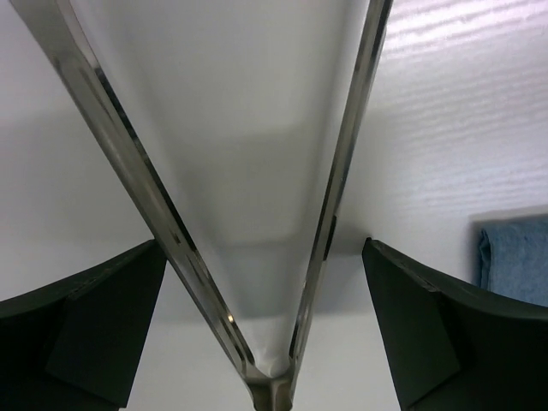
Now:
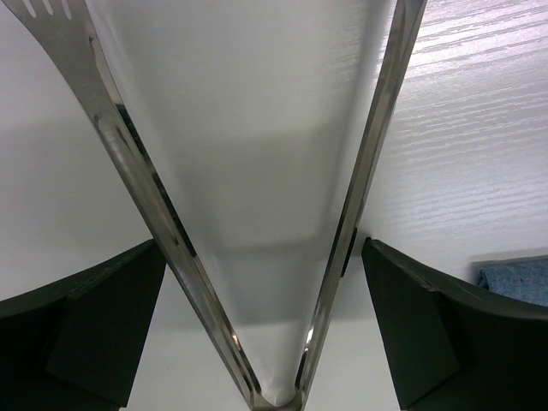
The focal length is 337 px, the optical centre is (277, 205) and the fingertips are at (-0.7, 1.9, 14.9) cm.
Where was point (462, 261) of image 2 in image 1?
[463, 220]
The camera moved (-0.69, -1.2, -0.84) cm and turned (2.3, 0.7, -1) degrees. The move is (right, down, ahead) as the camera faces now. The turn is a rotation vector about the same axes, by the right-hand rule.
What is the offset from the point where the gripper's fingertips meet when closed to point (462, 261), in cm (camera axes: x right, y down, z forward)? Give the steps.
In image 1: (463, 220)
Lens distortion: small
With the camera's turn undone = (463, 220) rotated by (-2.3, -0.7, 1) degrees = (458, 237)
Parallax in y = 237 - 261 = -24 px
Pixels from centre = 237 - 205 = 32 px
Depth = (focal length × move down - pixels from centre × move ahead) / parallax = (337 × (-1.2) - 32 × (-0.84)) / (-24) = (-404.4 - (-26.88)) / (-24) = -377.52 / (-24) = 15.7 cm
Right of the camera = (x - centre x) × depth / focal length = (462 - 277) × 15.7 / 337 = 8.6 cm
Down from the camera = (y - centre y) × depth / focal length = (261 - 205) × 15.7 / 337 = 2.6 cm
From the fingertips = (right, down, depth) - fingertips = (8.6, 2.6, 15.7) - (-0.7, 1.9, 14.9) = (9.3, 0.7, 0.8) cm
Between the fingers? no
